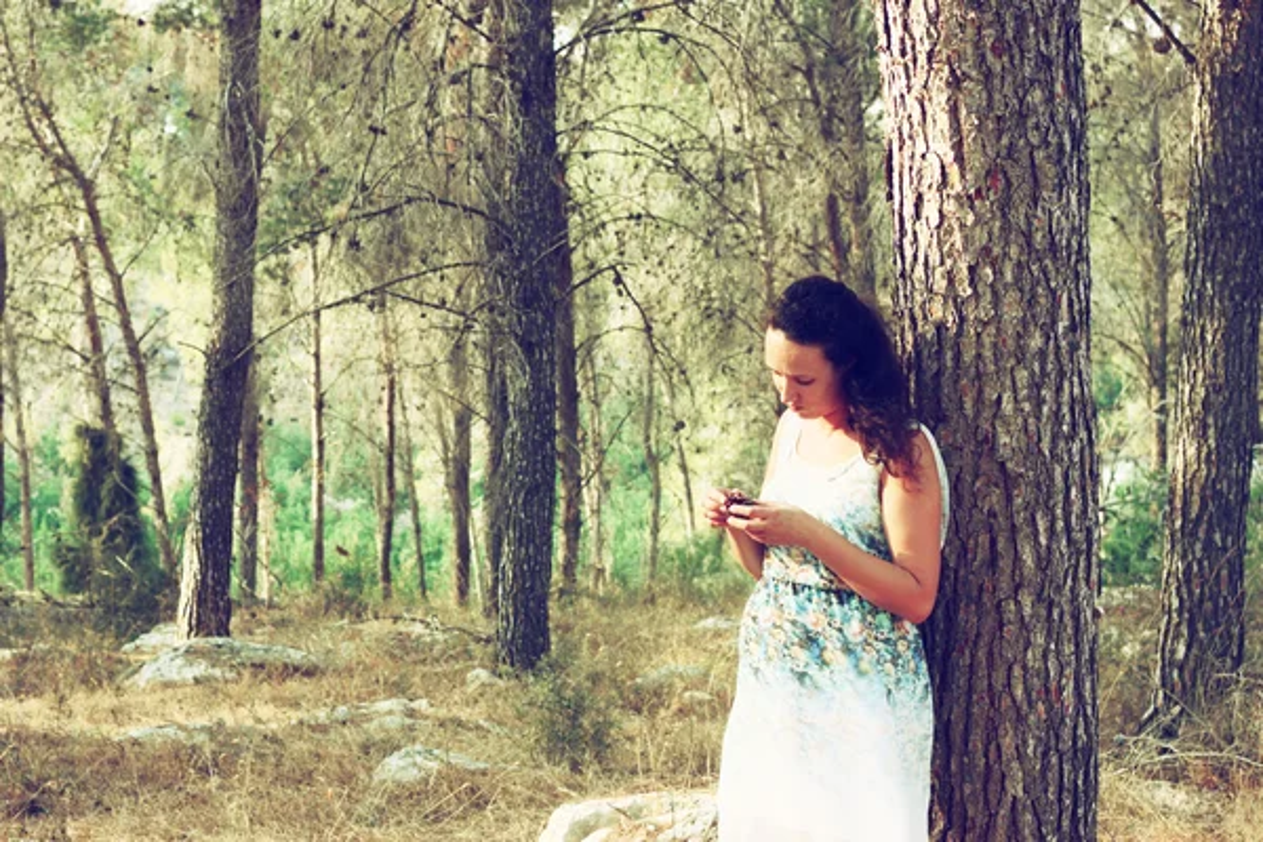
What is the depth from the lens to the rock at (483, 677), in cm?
885.9
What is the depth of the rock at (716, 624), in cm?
1098.4
